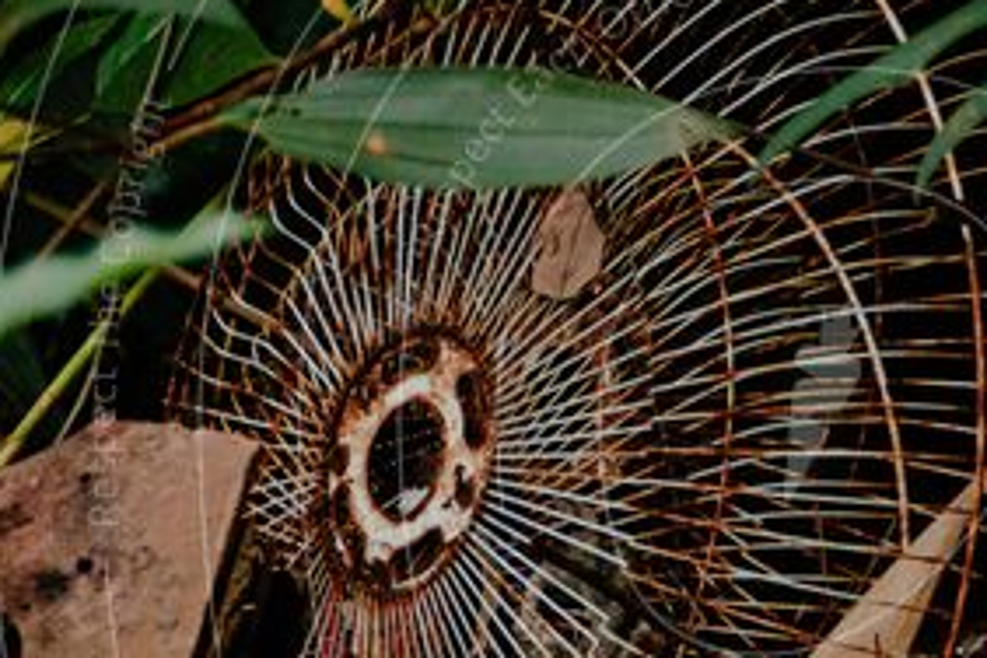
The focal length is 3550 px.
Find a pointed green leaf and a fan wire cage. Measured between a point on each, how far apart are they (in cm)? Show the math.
Pointed green leaf: pixel (477, 127), depth ≈ 108.2 cm
Fan wire cage: pixel (663, 428), depth ≈ 112.0 cm
Difference across the image ≈ 10.6 cm
Depth difference = 112.0 - 108.2 = 3.8 cm
Total distance = sqrt(difference across the image^2 + depth difference^2) = sqrt(10.6^2 + 3.8^2) = 11.3 cm
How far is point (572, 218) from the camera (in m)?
1.133
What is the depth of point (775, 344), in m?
1.117
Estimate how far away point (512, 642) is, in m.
1.115
